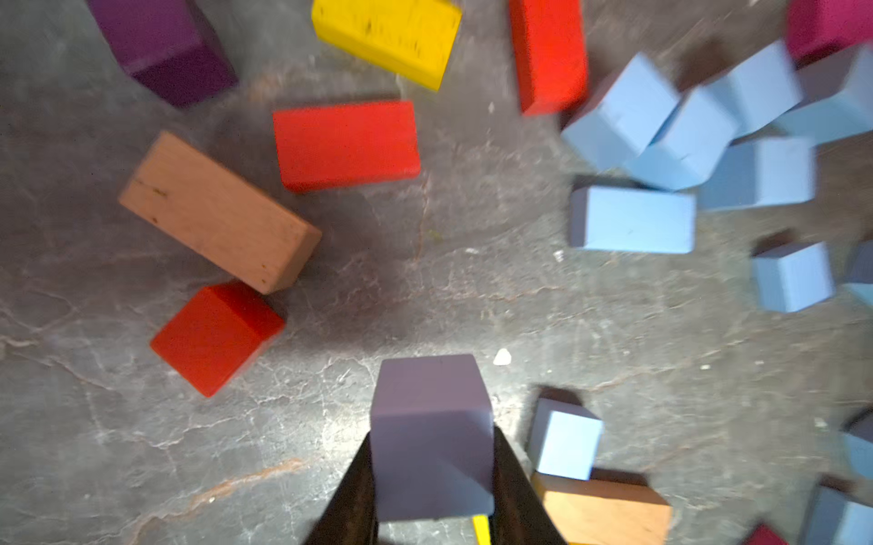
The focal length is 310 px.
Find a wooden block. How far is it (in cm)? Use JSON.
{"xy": [183, 191], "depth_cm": 11.1}
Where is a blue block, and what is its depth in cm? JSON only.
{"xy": [619, 220], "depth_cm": 15.2}
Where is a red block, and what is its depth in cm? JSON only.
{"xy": [350, 144], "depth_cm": 13.2}
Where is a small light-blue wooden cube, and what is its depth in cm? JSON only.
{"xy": [614, 127], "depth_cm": 13.5}
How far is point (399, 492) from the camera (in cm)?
7.9
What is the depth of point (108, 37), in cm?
10.7
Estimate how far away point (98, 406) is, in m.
0.137
